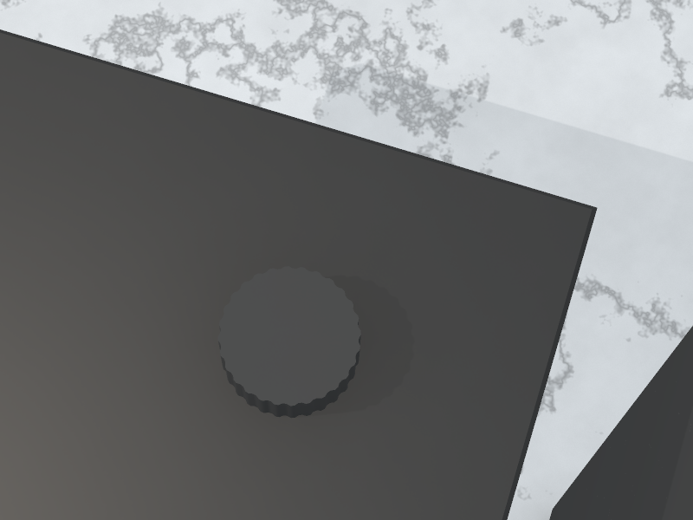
[request] Say the depth of pixel column 33, row 14. Tell me briefly.
[reply] Looks like 168 cm.
[request] Say the depth of the cap at column 289, row 341. Tell me briefly.
[reply] Looks like 80 cm.
[request] Say the depth of pixel column 35, row 442. Tell me briefly.
[reply] Looks like 81 cm.
[request] Say the depth of pixel column 113, row 146. Tell me briefly.
[reply] Looks like 84 cm.
[request] Say the depth of pixel column 289, row 398. Tell me briefly.
[reply] Looks like 79 cm.
[request] Say the depth of pixel column 600, row 369. Tell me briefly.
[reply] Looks like 161 cm.
[request] From the camera, how far is pixel column 340, row 48? Answer in a sentence.
[reply] The depth is 168 cm.
